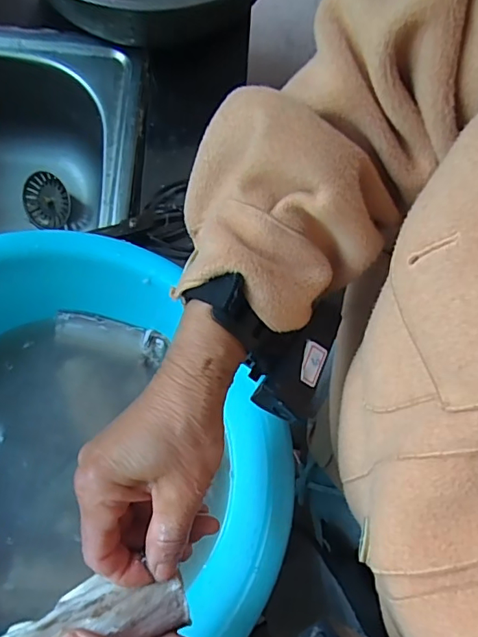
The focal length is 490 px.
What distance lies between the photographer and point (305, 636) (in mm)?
227

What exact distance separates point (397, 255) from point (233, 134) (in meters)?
0.111

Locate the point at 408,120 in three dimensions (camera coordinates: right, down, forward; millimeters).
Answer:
(80, -94, 250)

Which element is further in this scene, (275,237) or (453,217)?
(275,237)

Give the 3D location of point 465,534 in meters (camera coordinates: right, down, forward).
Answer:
(0.088, 0.086, 0.197)

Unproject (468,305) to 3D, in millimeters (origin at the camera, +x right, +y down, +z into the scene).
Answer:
(79, -4, 180)

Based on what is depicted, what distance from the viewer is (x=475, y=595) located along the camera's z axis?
0.622 feet

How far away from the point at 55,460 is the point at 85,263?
0.169 metres

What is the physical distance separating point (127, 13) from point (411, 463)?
49.0cm

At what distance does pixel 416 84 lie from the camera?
24.0 cm

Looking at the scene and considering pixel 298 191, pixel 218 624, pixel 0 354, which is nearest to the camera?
pixel 298 191

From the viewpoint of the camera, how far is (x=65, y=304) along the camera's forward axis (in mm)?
428

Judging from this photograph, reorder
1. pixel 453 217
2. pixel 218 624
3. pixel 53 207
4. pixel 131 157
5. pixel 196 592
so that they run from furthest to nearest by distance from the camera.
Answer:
pixel 53 207 → pixel 131 157 → pixel 196 592 → pixel 218 624 → pixel 453 217

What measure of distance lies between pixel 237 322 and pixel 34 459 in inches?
9.92

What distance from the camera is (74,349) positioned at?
437 millimetres

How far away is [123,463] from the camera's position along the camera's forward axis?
23.5 centimetres

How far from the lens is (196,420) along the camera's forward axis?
0.245 m

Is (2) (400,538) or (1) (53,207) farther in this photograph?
(1) (53,207)

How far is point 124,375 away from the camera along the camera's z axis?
434mm

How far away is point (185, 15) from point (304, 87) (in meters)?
0.318

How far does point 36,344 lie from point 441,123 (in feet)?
1.161

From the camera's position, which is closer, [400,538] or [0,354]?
[400,538]

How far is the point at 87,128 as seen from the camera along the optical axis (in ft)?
2.068
